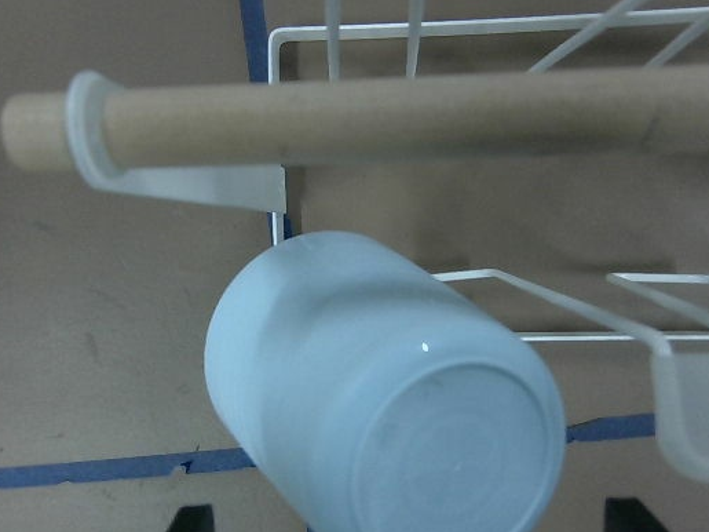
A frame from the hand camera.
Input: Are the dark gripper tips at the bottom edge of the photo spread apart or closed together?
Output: Spread apart (open)
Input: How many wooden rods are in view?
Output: One
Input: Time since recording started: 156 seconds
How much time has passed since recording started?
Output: 156 seconds have passed since recording started.
Input: What's the distance from my viewpoint to the surface at [309, 473] (cm)? Roughly is fine. Format: JSON
Output: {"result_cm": 12}
Input: Distance of the surface at [658, 219] from the lens (cm)? Roughly is fine. Format: JSON
Output: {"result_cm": 26}
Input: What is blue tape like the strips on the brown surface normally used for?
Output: Masking or marking areas
Input: Which is more close to camera, the wooden dowel at [466, 113] or the surface at [354, 170]? Format: JSON
Output: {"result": "wooden dowel at [466, 113]"}
